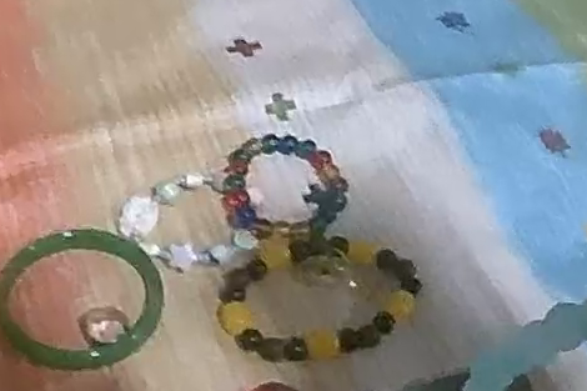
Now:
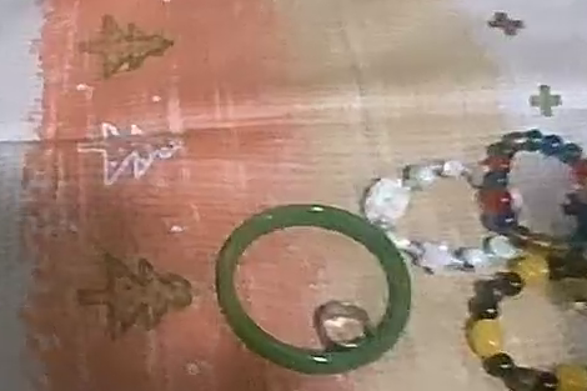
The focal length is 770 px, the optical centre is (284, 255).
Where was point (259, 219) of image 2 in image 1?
[27, 250]
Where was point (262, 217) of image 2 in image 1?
[30, 248]
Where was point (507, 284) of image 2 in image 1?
[253, 270]
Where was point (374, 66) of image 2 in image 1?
[123, 105]
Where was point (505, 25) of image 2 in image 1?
[243, 48]
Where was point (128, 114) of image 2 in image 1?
out of view
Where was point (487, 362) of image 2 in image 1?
[239, 339]
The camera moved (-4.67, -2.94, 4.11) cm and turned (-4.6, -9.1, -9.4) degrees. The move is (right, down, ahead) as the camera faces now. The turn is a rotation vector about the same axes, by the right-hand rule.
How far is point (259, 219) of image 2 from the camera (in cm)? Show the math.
Same point in image 1: (27, 250)
Lens distortion: too large to triangulate
Depth ≈ 30.0 cm
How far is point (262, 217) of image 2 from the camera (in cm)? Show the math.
Same point in image 1: (30, 248)
Lens distortion: too large to triangulate
Depth ≈ 30.1 cm
